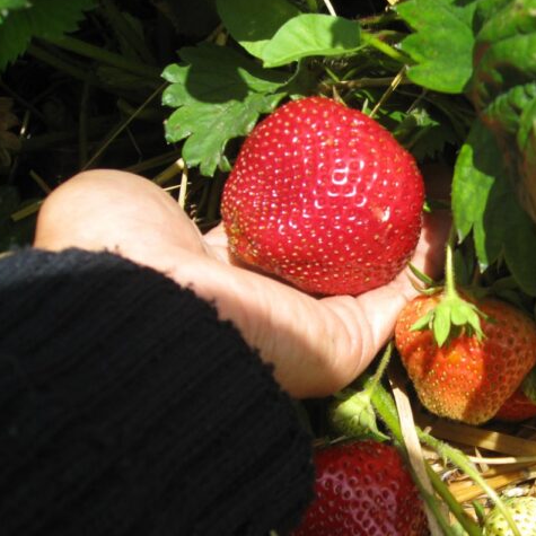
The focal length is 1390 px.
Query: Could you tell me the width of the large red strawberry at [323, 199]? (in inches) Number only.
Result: 2.1
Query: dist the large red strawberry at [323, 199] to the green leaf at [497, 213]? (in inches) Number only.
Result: 2.0
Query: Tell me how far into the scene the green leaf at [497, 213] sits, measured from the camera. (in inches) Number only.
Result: 13.5
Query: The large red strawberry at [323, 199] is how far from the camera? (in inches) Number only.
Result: 14.6
